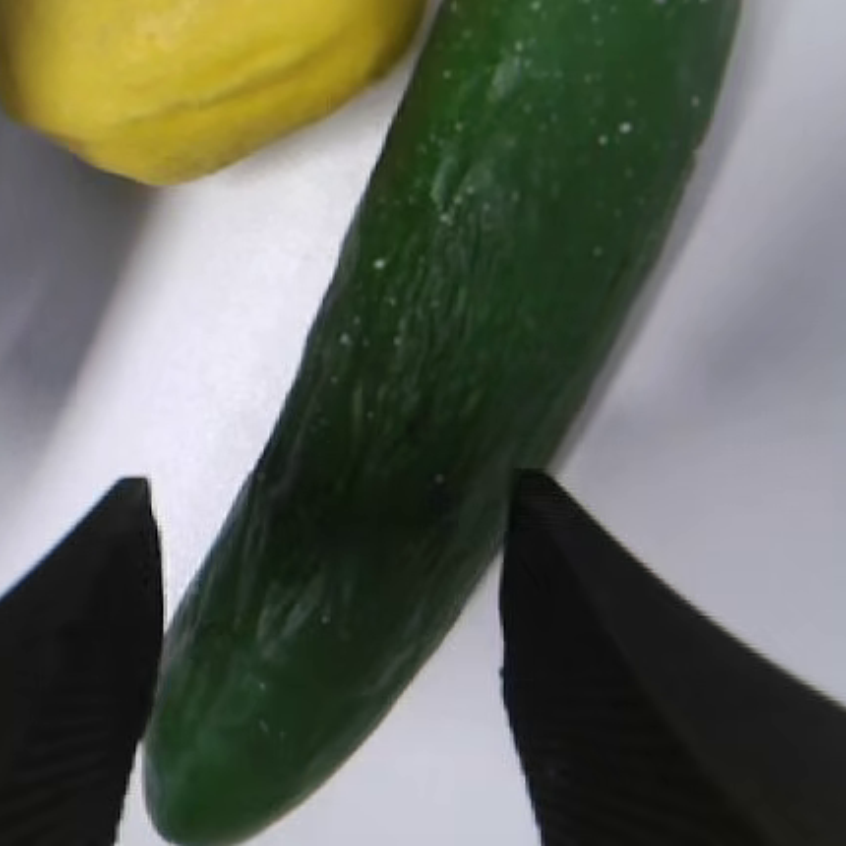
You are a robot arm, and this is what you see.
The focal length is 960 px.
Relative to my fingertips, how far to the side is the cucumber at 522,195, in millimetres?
27 mm right, approximately.
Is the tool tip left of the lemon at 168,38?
No
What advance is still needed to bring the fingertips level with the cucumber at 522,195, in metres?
About 0.022 m, forward only.
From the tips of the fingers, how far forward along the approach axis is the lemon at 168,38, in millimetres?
Still 35 mm.
